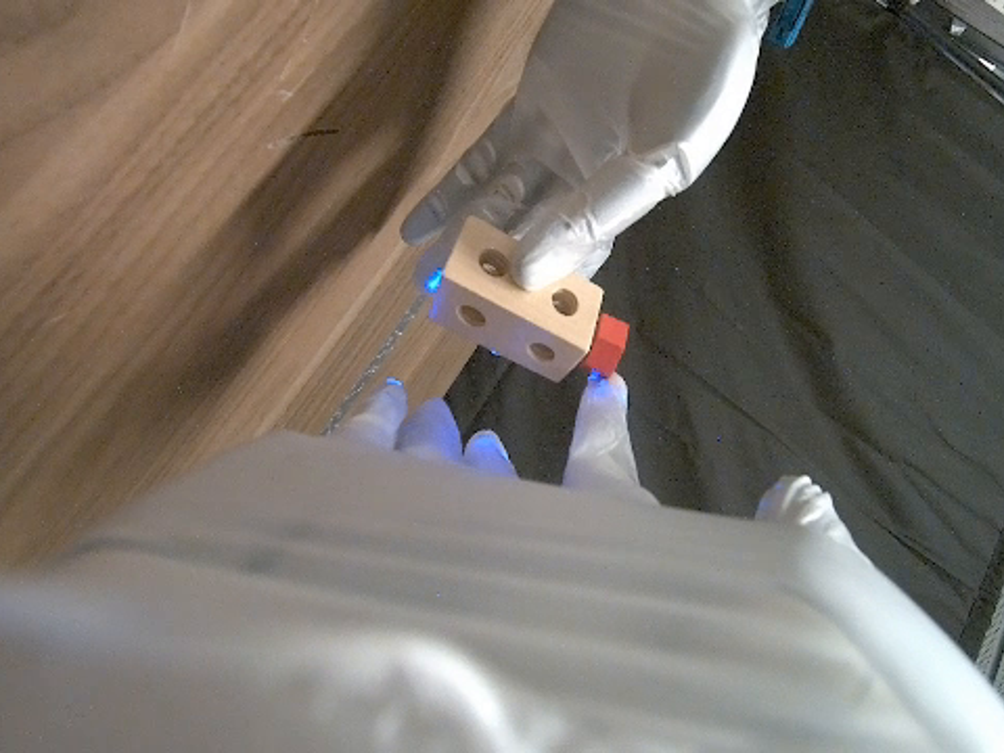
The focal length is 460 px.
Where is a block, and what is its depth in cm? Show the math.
Location: (517, 308)
Edge pixels: (444, 263), (591, 343)
Span in pixels = sqrt((591 - 444)^2 + (343 - 263)^2) = 167 px
Actual span: about 6.3 cm
Depth = focal length * actual span / span in pixels = 460 * 6.3 / 167 = 17.4 cm
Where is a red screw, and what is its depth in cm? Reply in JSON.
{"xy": [609, 341], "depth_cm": 18.6}
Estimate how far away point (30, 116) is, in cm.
11.7
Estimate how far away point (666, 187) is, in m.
0.18
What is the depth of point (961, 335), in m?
0.77
